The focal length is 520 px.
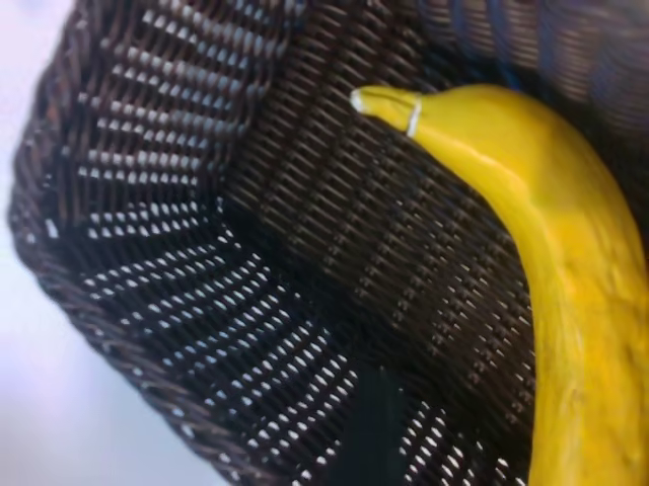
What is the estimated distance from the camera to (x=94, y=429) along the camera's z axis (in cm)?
35.0

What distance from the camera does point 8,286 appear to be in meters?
0.381

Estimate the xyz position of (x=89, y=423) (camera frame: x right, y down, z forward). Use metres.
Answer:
(-0.159, 0.129, 0.352)

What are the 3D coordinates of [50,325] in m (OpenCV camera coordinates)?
(-0.193, 0.066, 0.365)

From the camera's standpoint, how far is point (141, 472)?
0.334 meters

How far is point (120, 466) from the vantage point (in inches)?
13.43

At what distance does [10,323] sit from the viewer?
381 millimetres

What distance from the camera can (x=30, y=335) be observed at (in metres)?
0.372

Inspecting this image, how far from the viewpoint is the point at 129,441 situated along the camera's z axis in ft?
1.110

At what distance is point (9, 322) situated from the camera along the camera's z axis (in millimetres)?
381

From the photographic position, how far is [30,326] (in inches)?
14.64
